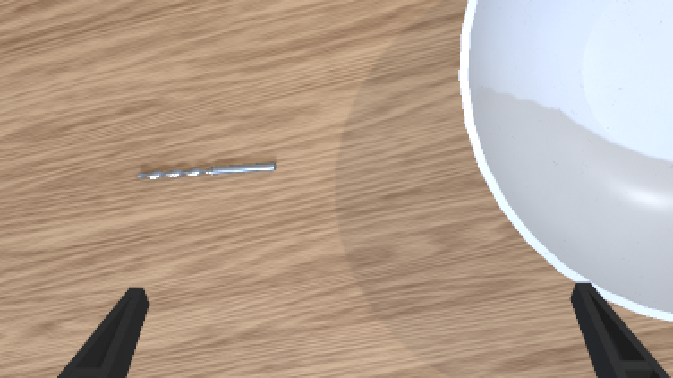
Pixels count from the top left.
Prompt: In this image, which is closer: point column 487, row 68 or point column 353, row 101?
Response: point column 487, row 68

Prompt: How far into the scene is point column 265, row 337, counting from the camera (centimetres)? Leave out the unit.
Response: 27.8

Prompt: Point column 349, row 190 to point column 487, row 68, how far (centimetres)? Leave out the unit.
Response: 8.4

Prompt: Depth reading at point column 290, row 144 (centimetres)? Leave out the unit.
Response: 26.1

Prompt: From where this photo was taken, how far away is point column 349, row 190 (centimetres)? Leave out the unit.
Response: 26.1

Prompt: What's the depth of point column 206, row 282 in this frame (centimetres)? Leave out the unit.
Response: 27.8

